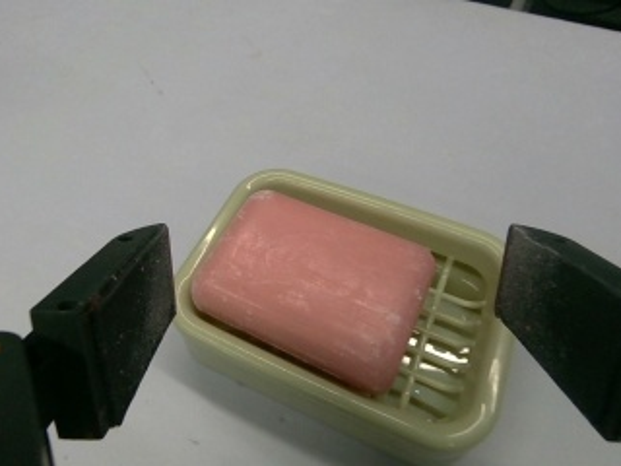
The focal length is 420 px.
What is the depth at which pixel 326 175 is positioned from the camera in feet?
0.754

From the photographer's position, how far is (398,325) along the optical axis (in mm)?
137

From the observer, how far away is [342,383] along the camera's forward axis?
13.9cm

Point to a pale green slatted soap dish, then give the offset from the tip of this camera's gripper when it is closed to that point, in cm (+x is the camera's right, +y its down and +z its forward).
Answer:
(457, 432), offset (3.8, 5.4, 1.6)

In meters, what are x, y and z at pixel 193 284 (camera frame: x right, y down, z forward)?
(-0.042, 0.018, 0.150)

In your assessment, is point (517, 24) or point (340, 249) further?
point (517, 24)

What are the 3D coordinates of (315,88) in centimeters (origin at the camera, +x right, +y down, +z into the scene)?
(0.3, -9.3, 27.0)

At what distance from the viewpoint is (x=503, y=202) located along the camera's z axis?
215 millimetres

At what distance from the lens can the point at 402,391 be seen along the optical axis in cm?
15.0

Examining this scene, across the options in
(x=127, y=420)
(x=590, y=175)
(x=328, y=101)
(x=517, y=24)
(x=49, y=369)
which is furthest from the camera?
(x=517, y=24)

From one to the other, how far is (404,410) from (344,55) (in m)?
0.232

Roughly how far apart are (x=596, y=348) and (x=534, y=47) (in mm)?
275

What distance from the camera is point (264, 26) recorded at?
312 mm

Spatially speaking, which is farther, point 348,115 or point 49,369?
point 348,115

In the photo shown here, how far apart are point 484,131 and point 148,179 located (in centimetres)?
19.2

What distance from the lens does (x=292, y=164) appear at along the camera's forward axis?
23.6 cm

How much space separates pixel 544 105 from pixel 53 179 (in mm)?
290

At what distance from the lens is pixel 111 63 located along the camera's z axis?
296 millimetres
